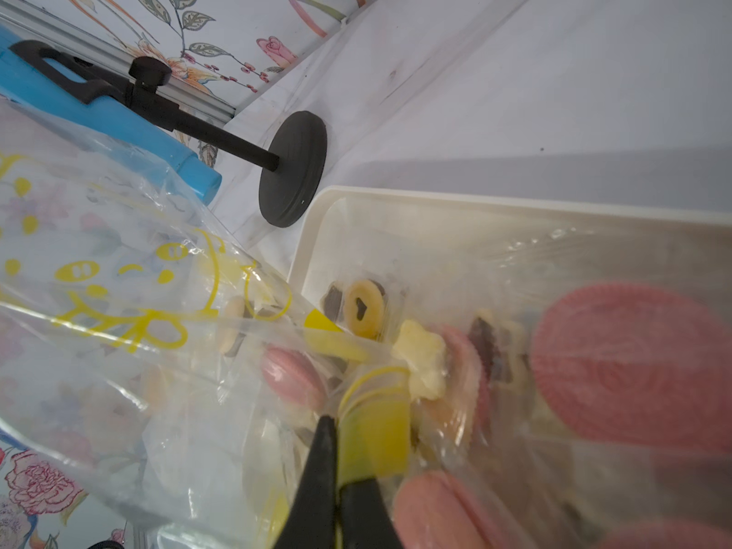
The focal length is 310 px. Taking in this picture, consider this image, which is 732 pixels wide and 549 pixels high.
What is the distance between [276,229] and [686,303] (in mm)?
292

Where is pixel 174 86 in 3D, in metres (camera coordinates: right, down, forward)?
(-0.361, -0.329, 0.529)

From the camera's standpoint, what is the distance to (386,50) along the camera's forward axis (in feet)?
0.736

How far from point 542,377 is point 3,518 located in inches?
35.76

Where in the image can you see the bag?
[68, 286]

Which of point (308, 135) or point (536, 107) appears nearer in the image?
point (536, 107)

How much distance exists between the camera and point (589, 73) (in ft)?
0.416

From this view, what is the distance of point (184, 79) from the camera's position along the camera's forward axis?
0.523m

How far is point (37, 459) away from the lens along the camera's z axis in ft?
1.713

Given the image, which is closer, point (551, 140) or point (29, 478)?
point (551, 140)

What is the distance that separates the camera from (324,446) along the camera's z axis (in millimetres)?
80

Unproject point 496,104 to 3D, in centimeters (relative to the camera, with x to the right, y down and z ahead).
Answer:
(6.1, -7.7, 15.3)

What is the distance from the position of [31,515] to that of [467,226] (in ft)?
2.961

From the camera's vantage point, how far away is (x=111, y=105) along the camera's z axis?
165 mm

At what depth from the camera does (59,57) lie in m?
0.160

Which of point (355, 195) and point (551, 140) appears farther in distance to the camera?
point (355, 195)

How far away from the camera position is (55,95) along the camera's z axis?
0.483 feet

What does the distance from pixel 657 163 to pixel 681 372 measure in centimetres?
6.5
